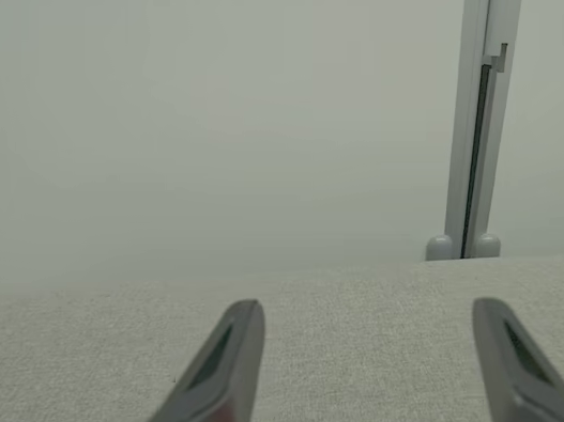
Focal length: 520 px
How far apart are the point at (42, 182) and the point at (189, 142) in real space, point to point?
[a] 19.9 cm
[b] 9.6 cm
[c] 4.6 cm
a
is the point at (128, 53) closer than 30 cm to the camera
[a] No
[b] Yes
a
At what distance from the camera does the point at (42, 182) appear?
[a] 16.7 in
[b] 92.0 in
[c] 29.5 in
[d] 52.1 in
c
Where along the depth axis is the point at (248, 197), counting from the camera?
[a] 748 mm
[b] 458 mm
a
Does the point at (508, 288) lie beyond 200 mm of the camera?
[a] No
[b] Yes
b
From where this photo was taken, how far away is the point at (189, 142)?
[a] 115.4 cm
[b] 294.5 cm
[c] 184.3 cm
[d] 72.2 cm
d
